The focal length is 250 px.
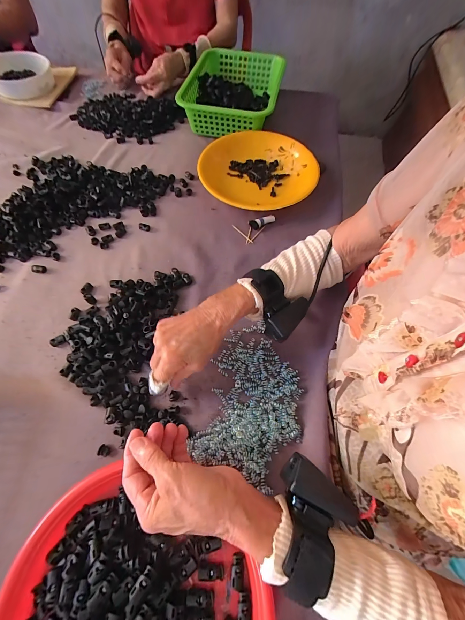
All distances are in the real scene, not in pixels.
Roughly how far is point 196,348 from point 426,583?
0.903ft

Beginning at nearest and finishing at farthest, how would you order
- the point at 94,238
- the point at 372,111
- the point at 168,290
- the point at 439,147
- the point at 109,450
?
the point at 439,147, the point at 109,450, the point at 168,290, the point at 94,238, the point at 372,111

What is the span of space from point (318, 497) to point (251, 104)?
2.735ft

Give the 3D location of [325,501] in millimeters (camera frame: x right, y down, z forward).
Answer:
(86, 177, 234)

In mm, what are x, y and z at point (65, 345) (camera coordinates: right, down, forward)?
(-251, 53, 380)

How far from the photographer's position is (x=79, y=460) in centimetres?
31.7

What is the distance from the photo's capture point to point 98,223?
1.616 feet

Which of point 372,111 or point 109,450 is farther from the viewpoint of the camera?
point 372,111

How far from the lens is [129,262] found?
1.485 feet

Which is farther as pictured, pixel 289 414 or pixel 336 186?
pixel 336 186

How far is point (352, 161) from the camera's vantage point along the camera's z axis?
1.713 metres

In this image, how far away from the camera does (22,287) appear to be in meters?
0.427

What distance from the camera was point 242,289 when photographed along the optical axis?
0.326m

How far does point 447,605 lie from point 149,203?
2.087ft

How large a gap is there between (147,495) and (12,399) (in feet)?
0.851

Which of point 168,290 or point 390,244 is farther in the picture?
point 168,290

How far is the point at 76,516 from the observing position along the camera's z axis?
0.285 m

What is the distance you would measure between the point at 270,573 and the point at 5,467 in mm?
335

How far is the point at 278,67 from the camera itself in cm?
65.6

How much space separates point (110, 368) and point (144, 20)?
3.439ft

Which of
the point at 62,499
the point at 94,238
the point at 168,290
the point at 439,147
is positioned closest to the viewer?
the point at 439,147

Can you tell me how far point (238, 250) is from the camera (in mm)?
468

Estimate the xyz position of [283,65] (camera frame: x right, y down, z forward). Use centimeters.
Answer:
(13.4, -63.7, 65.9)
